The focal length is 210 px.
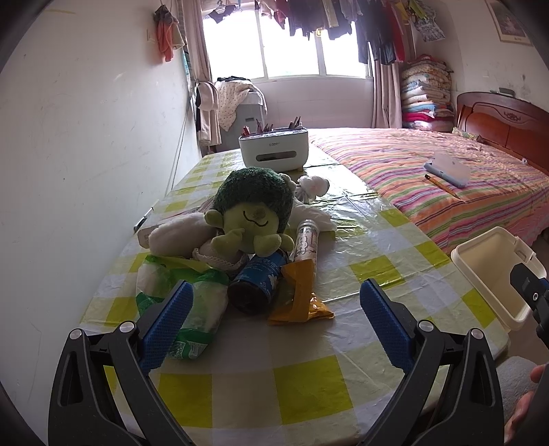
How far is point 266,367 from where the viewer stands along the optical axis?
0.513 feet

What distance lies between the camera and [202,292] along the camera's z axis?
0.194m

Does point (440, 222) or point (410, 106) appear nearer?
point (440, 222)

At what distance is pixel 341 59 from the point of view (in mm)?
2172

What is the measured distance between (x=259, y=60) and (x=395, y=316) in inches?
116.65

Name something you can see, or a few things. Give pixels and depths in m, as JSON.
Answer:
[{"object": "dark blue cylindrical can", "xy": [257, 285], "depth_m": 0.188}, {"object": "flattened orange-yellow wrapper", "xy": [299, 295], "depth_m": 0.174}, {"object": "printed label", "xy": [307, 242], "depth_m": 0.264}, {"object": "crumpled green-and-white plastic bag", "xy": [207, 302], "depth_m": 0.190}, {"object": "yellow-and-white checked plastic cloth", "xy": [309, 388], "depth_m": 0.134}]

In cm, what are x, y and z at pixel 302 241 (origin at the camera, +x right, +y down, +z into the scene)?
(3.4, 2.1, 26.8)

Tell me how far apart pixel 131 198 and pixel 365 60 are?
2.850 metres

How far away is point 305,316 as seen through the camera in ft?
0.579

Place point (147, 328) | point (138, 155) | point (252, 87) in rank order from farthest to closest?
1. point (252, 87)
2. point (138, 155)
3. point (147, 328)

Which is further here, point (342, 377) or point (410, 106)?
point (410, 106)

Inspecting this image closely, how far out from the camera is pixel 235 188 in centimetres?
22.5

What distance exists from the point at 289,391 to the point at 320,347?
0.053 metres

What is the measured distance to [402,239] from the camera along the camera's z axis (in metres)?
0.283

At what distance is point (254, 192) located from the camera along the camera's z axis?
0.221m

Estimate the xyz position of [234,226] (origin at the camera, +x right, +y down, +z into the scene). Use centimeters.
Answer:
(-4.3, 0.2, 21.8)

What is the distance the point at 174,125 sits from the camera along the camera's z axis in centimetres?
111.5

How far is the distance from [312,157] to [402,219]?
1.587 ft
